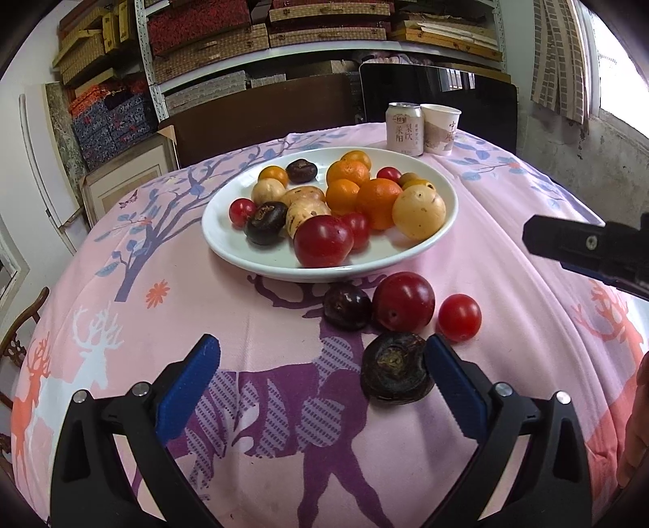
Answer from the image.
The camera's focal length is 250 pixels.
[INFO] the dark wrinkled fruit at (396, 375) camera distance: 10.9 cm
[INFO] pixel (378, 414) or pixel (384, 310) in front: pixel (378, 414)
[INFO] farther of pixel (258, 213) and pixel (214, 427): pixel (258, 213)
